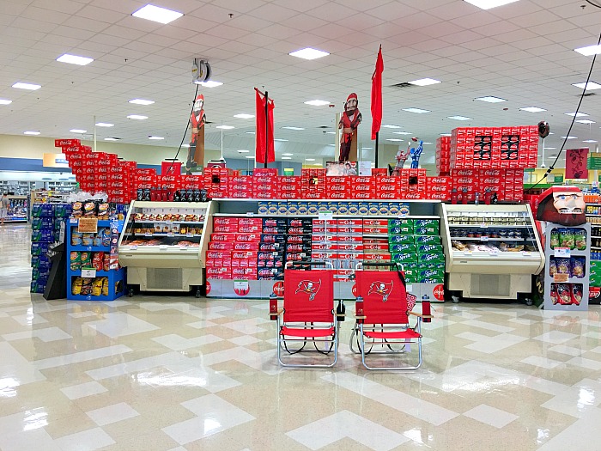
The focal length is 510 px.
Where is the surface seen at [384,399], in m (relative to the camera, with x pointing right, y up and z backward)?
(0.71, -1.46, -4.28)

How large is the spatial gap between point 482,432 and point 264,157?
20.8 ft

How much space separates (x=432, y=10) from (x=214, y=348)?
525 centimetres

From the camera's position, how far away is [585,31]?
25.1ft

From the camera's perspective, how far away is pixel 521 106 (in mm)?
13875

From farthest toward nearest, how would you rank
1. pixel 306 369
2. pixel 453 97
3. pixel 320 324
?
pixel 453 97
pixel 320 324
pixel 306 369

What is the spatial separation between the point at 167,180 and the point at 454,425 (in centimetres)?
679

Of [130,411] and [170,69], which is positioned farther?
[170,69]

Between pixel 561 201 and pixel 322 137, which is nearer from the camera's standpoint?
pixel 561 201

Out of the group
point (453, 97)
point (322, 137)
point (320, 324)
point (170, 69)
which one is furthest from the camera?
point (322, 137)

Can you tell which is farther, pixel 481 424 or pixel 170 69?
pixel 170 69

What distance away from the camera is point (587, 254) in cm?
785

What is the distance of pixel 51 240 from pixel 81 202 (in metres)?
0.98

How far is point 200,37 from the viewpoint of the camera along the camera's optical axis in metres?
8.13

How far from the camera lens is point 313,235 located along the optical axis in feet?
27.9

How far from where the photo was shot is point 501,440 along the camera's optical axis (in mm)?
3555

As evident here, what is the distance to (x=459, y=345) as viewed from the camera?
586 cm

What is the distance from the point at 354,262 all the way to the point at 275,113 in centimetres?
878

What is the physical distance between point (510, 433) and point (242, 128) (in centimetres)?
1721

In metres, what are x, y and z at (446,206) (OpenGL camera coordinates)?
(2.42, 0.31, -8.37)

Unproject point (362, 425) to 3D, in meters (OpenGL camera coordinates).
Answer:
(0.46, -1.49, -3.77)

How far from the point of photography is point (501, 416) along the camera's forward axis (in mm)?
3947

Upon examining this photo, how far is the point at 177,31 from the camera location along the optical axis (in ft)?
25.7
